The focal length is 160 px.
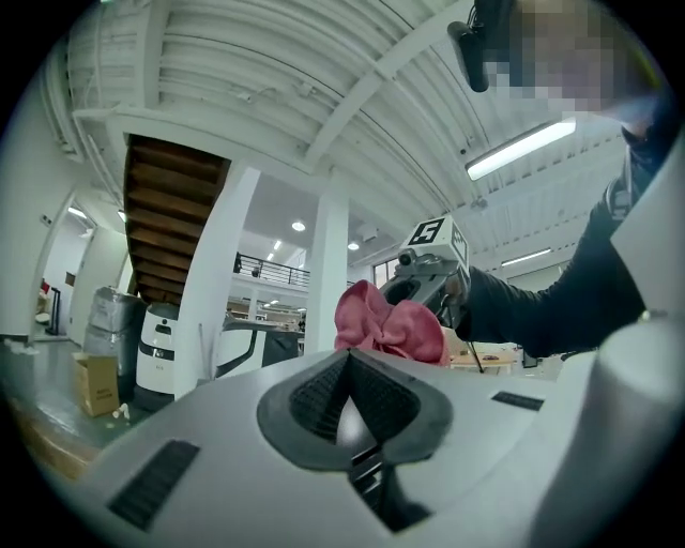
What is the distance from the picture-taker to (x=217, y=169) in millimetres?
1213

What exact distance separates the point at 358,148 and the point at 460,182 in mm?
1290

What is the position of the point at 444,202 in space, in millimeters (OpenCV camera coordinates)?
(1337, -903, 1934)

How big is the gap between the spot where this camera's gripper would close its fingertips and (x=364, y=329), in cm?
4.3

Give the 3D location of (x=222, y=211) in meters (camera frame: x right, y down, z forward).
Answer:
(-0.970, -0.445, 1.034)

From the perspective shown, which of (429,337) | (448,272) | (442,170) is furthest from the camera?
(442,170)

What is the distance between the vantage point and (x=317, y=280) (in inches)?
47.78

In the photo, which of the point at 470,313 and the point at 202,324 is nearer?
the point at 470,313

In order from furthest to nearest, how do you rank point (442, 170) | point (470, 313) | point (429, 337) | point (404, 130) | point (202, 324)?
point (442, 170) > point (404, 130) > point (202, 324) > point (470, 313) > point (429, 337)

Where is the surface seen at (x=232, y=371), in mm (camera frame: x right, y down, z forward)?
(-893, 810, 981)

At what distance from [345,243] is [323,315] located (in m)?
0.638

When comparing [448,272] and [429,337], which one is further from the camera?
[448,272]

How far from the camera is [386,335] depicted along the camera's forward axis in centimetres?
13.4

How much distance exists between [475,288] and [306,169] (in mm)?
1601

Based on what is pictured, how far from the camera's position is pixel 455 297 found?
0.199 metres

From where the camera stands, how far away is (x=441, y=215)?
2.204m

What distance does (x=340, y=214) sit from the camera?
4.765ft

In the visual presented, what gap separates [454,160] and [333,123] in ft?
4.137

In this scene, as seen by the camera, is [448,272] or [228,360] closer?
[448,272]

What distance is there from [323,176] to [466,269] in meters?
1.676

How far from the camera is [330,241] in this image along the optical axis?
129.2 centimetres

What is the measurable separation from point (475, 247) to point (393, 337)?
404.6cm

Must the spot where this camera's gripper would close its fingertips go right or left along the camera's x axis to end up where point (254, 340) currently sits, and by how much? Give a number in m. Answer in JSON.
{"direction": "left", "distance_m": 0.766}

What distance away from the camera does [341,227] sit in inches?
55.85

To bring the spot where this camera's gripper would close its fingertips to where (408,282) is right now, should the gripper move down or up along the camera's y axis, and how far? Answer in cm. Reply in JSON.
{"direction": "up", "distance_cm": 3.5}

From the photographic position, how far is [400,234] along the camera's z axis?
2310mm

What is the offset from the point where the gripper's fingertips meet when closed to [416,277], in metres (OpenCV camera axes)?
(0.084, -0.041, 0.093)
